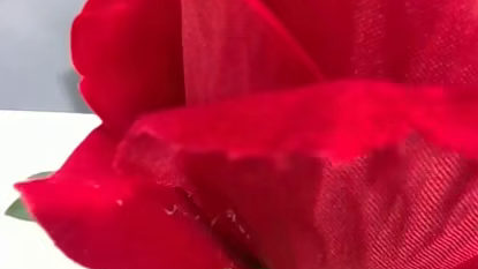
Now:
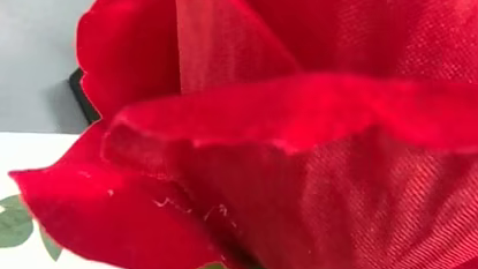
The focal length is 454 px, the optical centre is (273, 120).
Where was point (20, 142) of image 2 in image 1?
[46, 121]
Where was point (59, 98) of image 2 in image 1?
[76, 82]
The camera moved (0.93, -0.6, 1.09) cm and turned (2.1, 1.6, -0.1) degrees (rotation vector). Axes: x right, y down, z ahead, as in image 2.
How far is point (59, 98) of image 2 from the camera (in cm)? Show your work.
In image 1: (76, 82)
Lens distortion: small
With the camera's turn undone = (76, 82) rotated by (-2.1, -1.6, 0.1) degrees = (61, 98)
Parallax in x = 61 - 59 = 2 px, too small to triangulate
Estimated depth ≈ 223.2 cm
